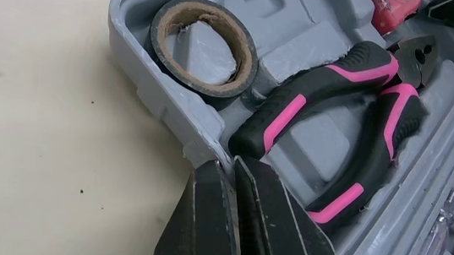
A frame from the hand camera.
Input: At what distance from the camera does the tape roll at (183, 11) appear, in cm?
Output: The distance from the camera to the tape roll at (183, 11) is 11.5 centimeters.
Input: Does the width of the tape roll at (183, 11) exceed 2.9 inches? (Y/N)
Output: N
